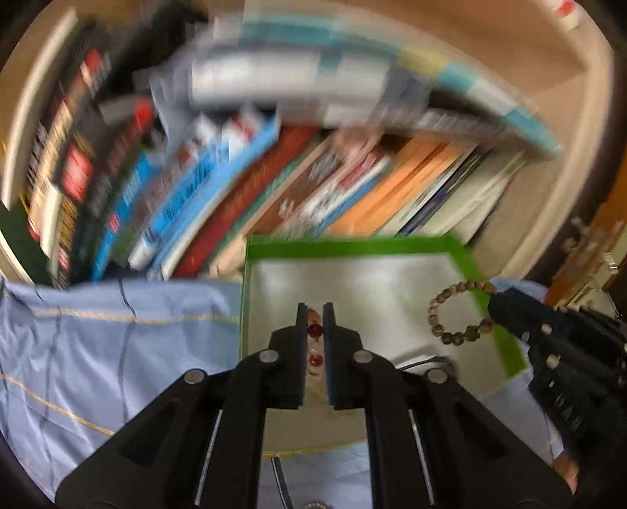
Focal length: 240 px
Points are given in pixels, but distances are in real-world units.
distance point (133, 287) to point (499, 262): 0.515 meters.
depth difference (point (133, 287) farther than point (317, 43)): 0.131 meters.
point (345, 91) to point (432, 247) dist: 0.243 meters.
